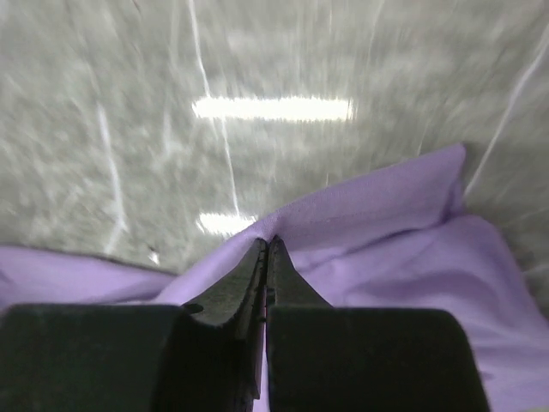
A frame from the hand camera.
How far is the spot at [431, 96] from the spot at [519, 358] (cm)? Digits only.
15.3
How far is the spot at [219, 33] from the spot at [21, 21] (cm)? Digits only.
18.1
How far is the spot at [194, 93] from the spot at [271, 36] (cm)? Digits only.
6.4
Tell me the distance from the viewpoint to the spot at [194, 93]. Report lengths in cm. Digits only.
22.4
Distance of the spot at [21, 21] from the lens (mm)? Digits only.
264
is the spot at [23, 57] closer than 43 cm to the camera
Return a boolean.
true
